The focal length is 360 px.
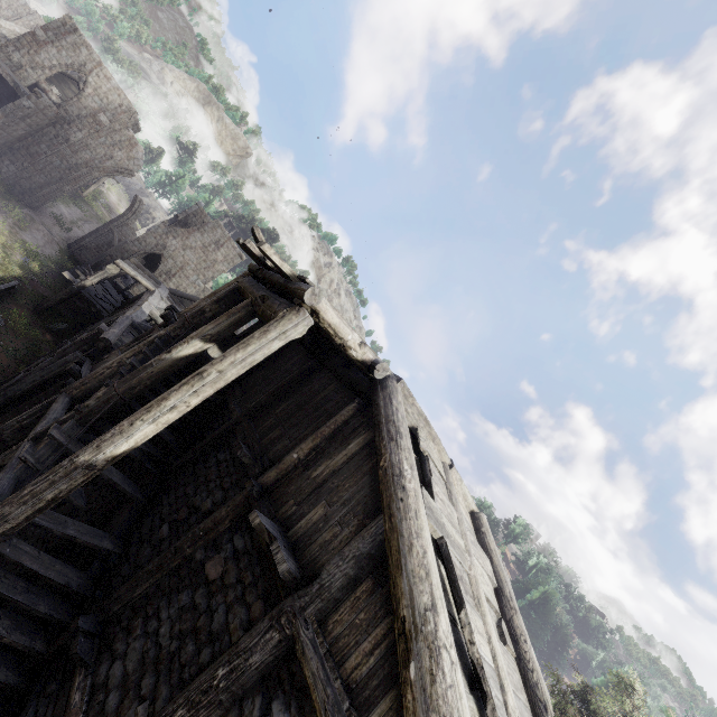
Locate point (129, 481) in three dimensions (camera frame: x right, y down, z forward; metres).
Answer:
(-4.63, 2.48, 7.24)

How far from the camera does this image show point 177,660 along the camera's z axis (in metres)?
4.35

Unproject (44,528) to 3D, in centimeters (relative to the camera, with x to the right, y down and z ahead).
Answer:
(-506, 274, 578)

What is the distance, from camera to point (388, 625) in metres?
3.67

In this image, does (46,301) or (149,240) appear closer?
(46,301)

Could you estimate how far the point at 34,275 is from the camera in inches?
846

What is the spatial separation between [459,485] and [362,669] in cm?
540

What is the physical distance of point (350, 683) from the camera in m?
3.41

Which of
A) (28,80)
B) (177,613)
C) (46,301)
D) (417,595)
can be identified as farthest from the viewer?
(28,80)

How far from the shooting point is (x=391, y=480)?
4.84 metres

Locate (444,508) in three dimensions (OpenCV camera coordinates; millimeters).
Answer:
(1488, 2596, 6223)

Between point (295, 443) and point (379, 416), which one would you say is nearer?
point (379, 416)

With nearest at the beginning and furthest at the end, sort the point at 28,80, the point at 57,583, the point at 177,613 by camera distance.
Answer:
the point at 177,613 < the point at 57,583 < the point at 28,80

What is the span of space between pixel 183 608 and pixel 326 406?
3810 millimetres

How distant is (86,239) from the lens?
28203mm

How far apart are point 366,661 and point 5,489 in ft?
18.9

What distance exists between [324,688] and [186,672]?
76.9 inches

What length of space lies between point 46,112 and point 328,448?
31402 millimetres

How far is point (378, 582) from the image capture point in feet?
13.3

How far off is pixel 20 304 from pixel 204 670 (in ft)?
73.4

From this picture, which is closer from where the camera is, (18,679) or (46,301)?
(18,679)

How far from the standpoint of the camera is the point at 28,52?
23844 millimetres

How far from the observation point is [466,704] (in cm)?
304
